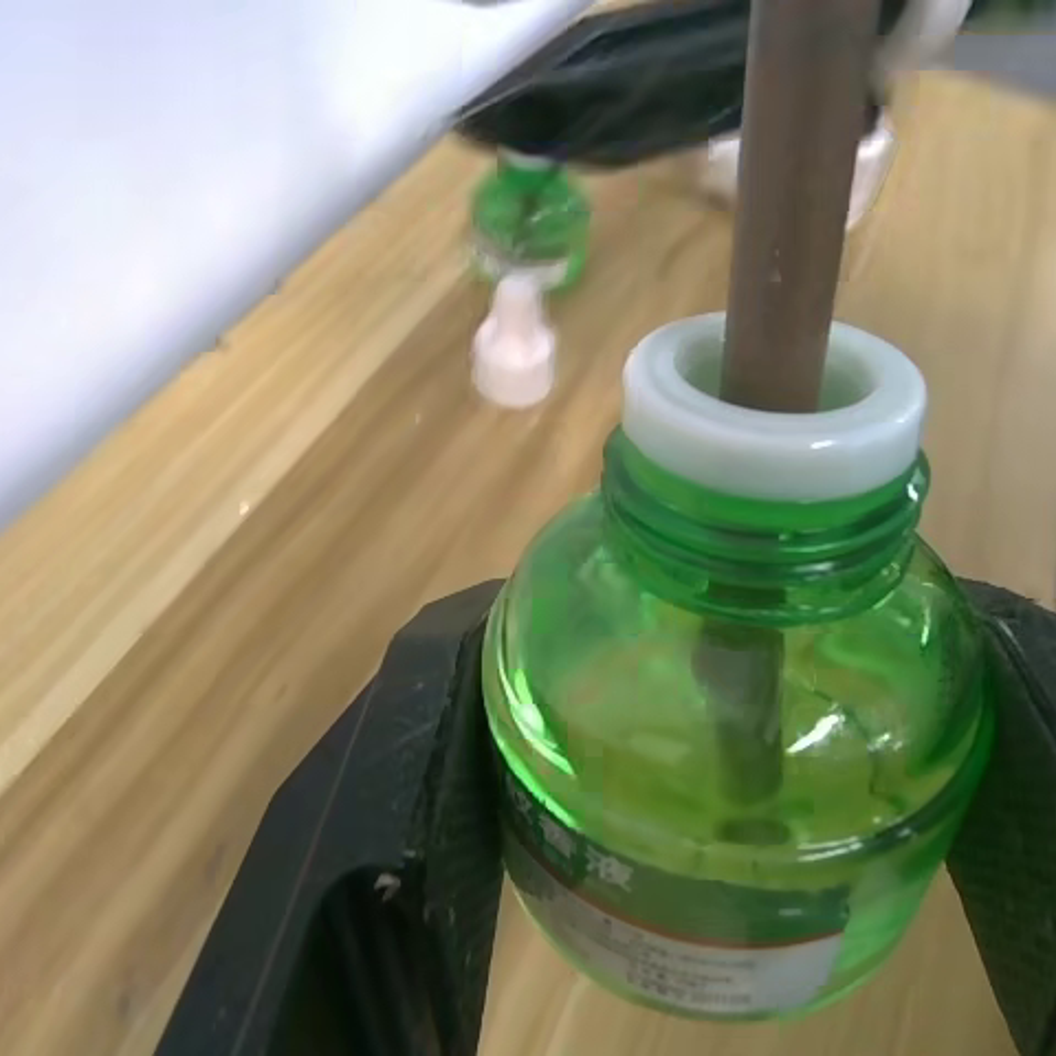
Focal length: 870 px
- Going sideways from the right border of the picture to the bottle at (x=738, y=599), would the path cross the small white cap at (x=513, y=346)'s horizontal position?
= no
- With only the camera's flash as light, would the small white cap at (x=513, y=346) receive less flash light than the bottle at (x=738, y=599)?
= yes
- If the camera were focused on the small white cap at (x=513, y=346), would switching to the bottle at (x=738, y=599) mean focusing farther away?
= no
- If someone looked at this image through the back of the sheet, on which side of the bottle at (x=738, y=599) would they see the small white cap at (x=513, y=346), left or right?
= right
